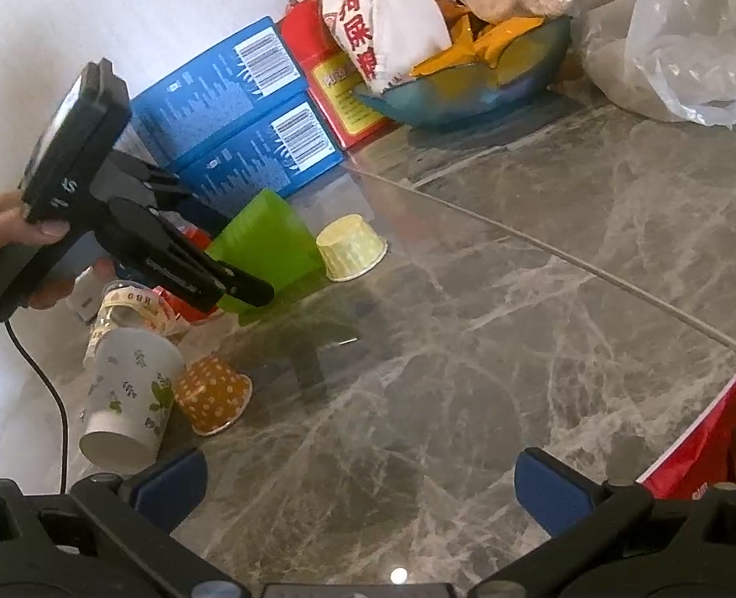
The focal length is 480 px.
The distance between the lens and the white leaf-print cup near (129, 400) is 27.0 centimeters.
From the surface at (521, 596) to the orange dotted cup near (213, 400) it is 24.7 centimeters.
The vector from the white leaf-print cup near (129, 400) to the surface at (675, 395) has a length of 28.9 centimeters.
